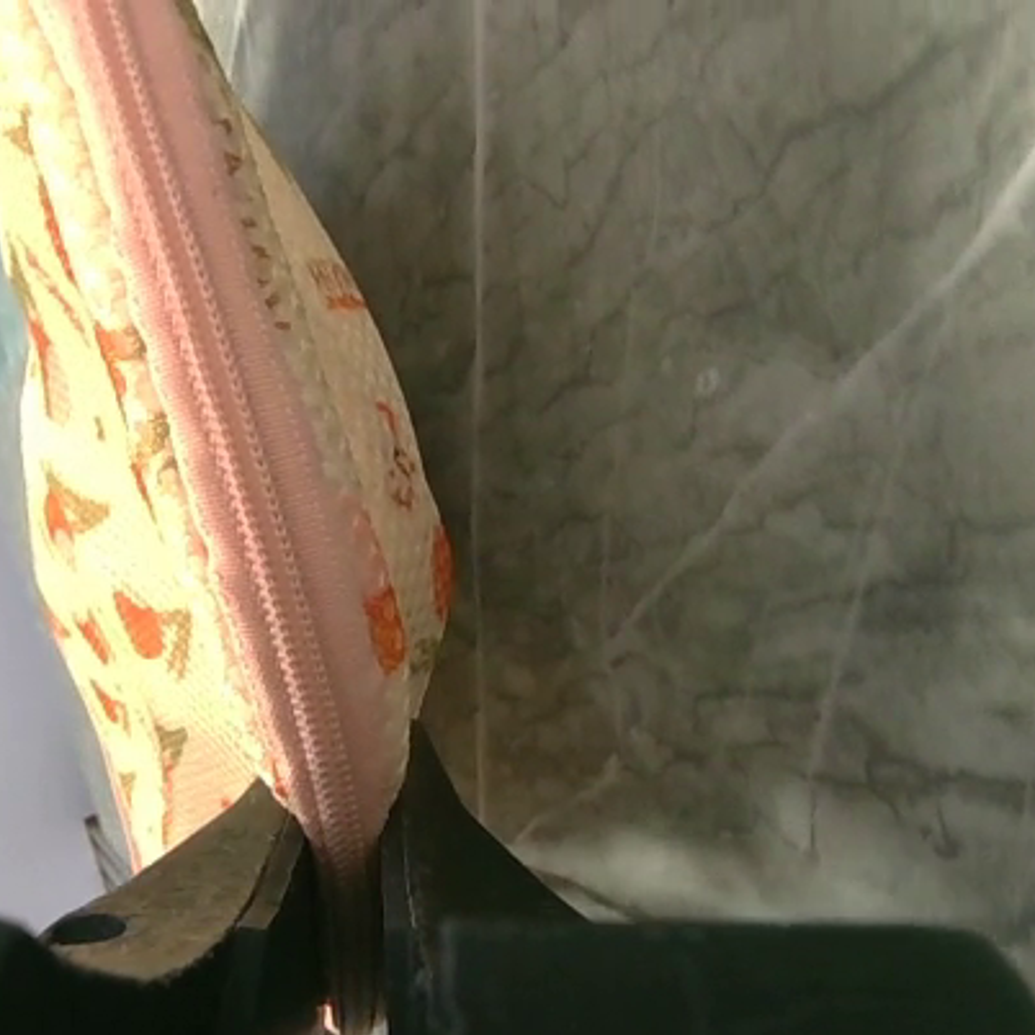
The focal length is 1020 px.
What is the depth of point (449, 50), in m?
0.15
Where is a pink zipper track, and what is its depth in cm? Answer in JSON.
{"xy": [271, 526], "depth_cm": 10.0}
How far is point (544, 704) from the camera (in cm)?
17.9
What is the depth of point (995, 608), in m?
0.10
